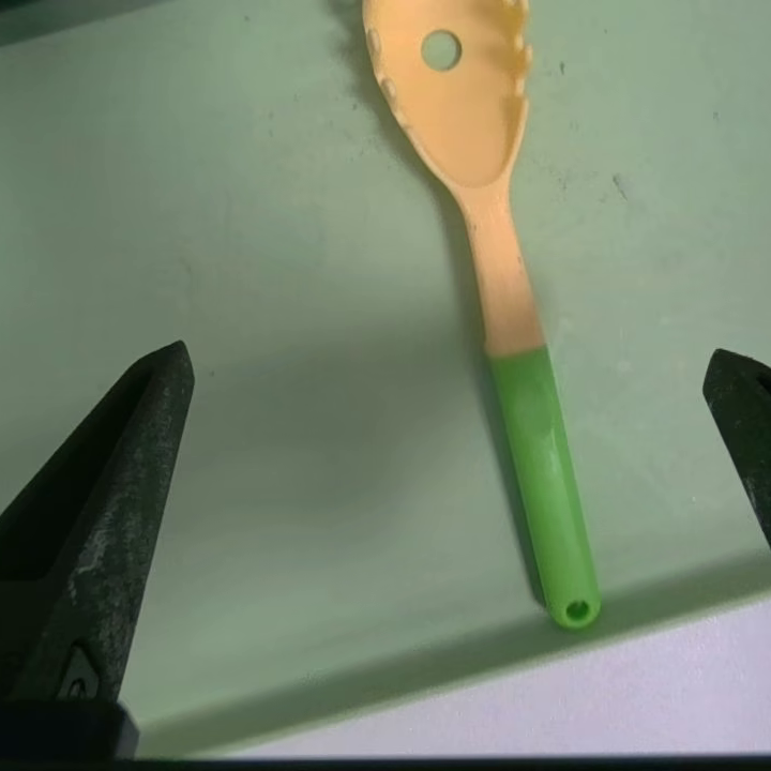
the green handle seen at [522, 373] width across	1.4 centimetres
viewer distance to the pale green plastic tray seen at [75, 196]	17.1 centimetres
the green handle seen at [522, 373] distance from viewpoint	16.8 centimetres
